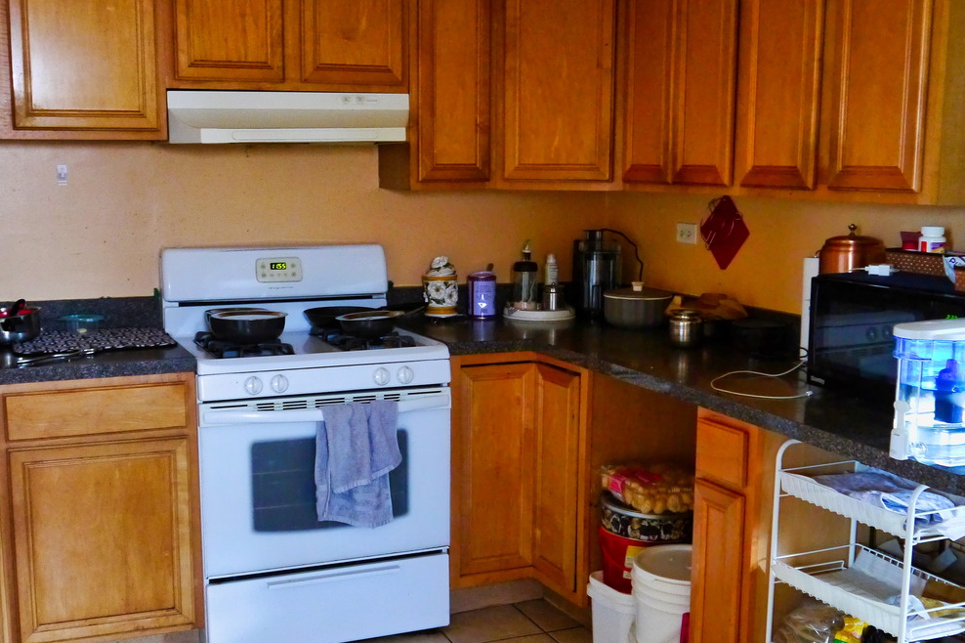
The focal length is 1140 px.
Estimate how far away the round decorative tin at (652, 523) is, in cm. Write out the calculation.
Opposite edges: (600, 511), (691, 532)
True size ≈ 27.9 cm
Size in pixels = √((691 − 600)² + (532 − 511)²) = 93 px
Distance = focal length × true size / size in pixels = 1140 × 27.9 / 93 = 342.0 cm
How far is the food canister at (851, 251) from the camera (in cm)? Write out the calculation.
Opposite edges: (817, 256), (881, 240)
True size ≈ 17.3 cm
Size in pixels = √((881 − 817)² + (256 − 240)²) = 66 px
Distance = focal length × true size / size in pixels = 1140 × 17.3 / 66 = 298.8 cm
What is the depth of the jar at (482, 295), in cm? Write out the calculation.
Opposite edges: (486, 264), (489, 318)
True size ≈ 19.5 cm
Size in pixels = √((489 − 486)² + (318 − 264)²) = 54 px
Distance = focal length × true size / size in pixels = 1140 × 19.5 / 54 = 411.7 cm
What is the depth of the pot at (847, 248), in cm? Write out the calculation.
Opposite edges: (818, 258), (882, 242)
True size ≈ 17.4 cm
Size in pixels = √((882 − 818)² + (258 − 242)²) = 66 px
Distance = focal length × true size / size in pixels = 1140 × 17.4 / 66 = 300.5 cm
